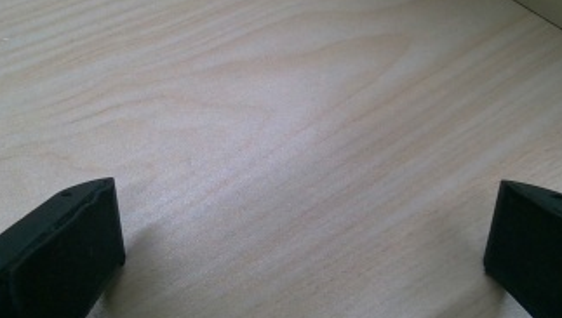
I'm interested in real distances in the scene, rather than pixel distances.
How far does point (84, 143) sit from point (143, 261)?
0.138 ft

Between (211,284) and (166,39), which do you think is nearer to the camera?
(211,284)

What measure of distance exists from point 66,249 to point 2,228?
0.159 feet

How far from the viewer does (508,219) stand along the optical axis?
0.263ft

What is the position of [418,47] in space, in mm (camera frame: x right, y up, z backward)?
(47, 38, -131)

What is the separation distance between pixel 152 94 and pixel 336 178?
63 millimetres

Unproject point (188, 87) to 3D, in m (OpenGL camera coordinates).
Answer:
(-0.030, 0.023, -0.121)

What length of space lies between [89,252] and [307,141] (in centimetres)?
6.5

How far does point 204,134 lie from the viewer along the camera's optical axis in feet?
0.370

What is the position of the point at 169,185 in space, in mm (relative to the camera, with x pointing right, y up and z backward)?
(-31, -7, -105)

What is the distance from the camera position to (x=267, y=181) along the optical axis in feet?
0.347

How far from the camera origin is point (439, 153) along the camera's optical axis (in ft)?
0.366

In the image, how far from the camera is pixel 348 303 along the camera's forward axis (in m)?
0.091

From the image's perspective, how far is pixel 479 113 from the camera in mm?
119

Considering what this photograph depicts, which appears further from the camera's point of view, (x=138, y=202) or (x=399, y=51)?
(x=399, y=51)

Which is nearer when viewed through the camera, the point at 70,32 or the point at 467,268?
the point at 467,268

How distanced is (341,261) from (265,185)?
0.095 feet

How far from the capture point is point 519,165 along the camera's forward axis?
0.362 feet

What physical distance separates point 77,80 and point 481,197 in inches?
5.03

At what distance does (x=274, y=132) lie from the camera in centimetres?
11.4

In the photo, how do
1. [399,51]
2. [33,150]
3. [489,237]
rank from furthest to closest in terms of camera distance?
[399,51]
[33,150]
[489,237]

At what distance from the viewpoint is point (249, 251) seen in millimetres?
96

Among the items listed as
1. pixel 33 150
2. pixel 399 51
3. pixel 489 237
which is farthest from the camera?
pixel 399 51
